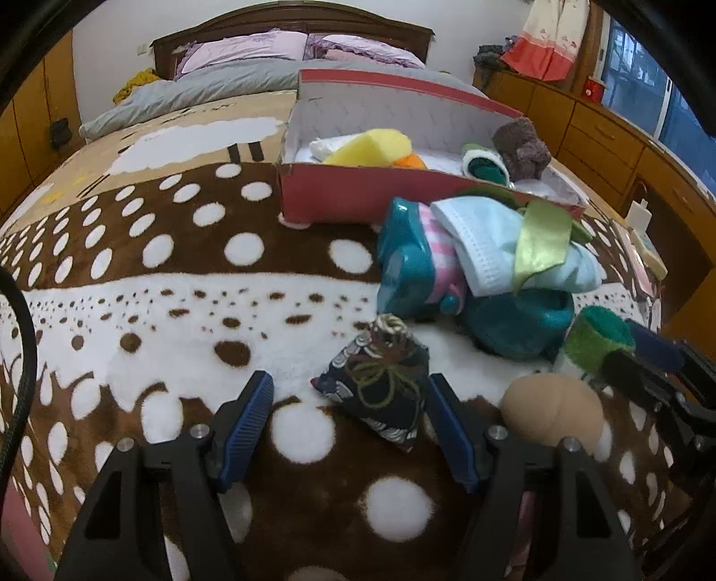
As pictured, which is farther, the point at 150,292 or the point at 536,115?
the point at 536,115

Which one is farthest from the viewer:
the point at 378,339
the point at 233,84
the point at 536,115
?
the point at 536,115

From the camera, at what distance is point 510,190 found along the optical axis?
158 mm

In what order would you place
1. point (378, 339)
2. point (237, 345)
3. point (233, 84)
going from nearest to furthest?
1. point (378, 339)
2. point (237, 345)
3. point (233, 84)

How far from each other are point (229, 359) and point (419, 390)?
3.31 inches

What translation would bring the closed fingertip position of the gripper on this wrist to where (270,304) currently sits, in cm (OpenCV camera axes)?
(-3.9, -3.6, 0.7)

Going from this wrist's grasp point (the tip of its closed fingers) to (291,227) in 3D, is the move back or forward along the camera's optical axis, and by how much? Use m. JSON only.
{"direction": "forward", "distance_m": 0.047}

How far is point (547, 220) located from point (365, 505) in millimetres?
145

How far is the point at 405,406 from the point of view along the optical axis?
9.4 cm

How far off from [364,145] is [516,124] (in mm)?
202

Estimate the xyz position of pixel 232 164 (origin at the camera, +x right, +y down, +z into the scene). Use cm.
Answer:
(-11.4, -14.2, 23.1)

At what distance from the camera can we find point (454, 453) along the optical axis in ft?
0.247

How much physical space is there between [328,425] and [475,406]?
68 mm

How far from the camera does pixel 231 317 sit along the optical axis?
5.12 inches

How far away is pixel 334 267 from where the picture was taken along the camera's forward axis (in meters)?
0.161

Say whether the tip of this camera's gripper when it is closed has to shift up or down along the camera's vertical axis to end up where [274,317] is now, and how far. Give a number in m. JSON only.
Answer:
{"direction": "up", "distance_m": 0.029}

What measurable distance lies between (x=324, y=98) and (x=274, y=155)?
8.5 centimetres

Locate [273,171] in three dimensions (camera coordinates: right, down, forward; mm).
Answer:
(-68, -125, 226)

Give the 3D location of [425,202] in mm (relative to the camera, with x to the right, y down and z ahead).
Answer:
(53, -70, 170)

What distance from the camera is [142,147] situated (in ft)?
1.066

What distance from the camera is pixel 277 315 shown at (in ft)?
0.439

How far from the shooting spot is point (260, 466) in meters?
0.088

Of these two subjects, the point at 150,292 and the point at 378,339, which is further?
the point at 150,292

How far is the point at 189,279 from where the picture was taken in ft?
0.464

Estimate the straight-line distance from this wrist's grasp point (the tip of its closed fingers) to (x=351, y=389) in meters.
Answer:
0.032

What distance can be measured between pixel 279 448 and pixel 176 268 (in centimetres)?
12.3

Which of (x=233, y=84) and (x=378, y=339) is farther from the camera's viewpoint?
(x=233, y=84)
